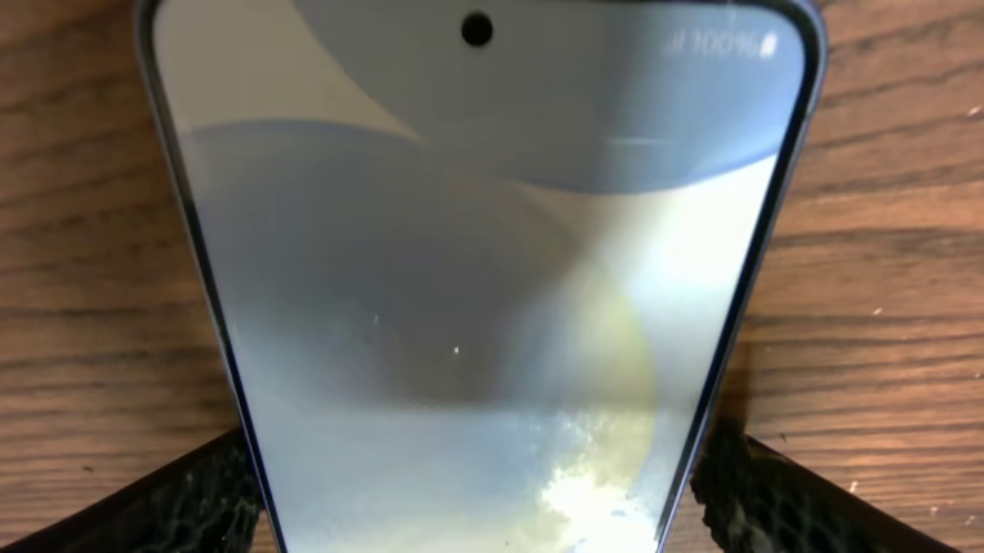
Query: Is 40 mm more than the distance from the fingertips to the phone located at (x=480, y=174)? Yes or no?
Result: no
